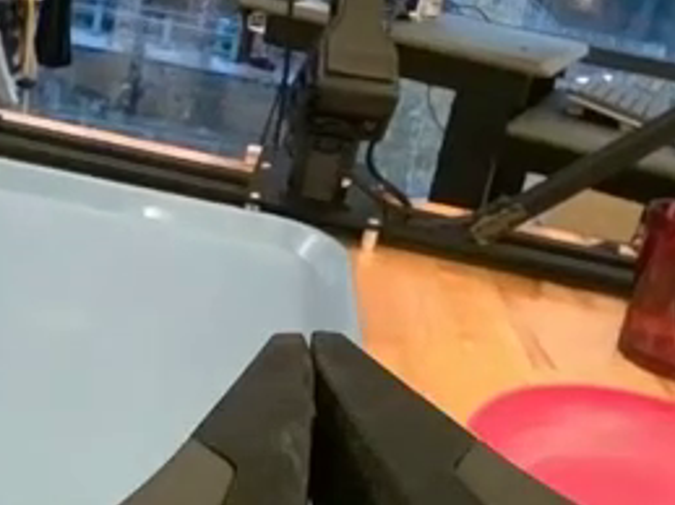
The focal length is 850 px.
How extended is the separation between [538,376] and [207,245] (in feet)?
0.891

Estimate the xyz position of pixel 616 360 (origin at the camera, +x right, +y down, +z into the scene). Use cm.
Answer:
(20.8, 8.2, 67.8)

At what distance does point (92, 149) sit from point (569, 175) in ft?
1.506

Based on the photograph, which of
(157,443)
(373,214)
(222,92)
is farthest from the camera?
(222,92)

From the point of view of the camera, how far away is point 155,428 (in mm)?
435

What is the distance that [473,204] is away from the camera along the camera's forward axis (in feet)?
4.306

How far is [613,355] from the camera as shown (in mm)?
689

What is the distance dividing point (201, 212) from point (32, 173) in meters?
0.147

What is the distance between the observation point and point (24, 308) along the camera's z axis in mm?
514

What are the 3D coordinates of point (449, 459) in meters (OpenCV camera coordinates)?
(0.009, 0.017, 0.073)

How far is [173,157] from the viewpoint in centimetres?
81.1

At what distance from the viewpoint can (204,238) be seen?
70.3 cm

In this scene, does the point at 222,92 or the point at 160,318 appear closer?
the point at 160,318

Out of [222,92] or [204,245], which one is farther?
[222,92]

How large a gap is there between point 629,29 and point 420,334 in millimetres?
3165

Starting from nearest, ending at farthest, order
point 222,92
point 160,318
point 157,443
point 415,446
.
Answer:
point 415,446 → point 157,443 → point 160,318 → point 222,92

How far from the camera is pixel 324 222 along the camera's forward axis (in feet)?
2.515

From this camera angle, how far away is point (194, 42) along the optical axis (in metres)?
3.360

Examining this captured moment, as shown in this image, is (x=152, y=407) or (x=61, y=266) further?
(x=61, y=266)

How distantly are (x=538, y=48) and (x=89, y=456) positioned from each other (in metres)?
1.118

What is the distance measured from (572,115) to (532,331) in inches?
26.97

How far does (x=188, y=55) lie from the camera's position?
3372 millimetres

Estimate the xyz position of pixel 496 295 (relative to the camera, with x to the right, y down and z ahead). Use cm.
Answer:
(13.3, 3.6, 75.4)
